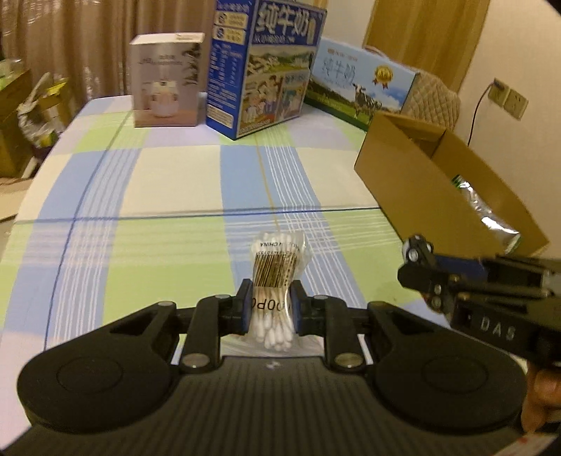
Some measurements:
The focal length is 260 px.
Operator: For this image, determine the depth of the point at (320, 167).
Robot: The depth is 47 cm.
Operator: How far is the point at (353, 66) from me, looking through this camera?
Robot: I'd say 55 cm.
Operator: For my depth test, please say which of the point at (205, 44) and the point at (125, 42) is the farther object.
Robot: I'd go with the point at (125, 42).
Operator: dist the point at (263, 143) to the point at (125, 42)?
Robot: approx 123 cm
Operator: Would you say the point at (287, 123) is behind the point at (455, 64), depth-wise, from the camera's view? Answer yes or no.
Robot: no
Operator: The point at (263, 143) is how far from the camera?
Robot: 49 cm, roughly.
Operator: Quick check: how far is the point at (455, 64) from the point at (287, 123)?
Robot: Around 76 cm.
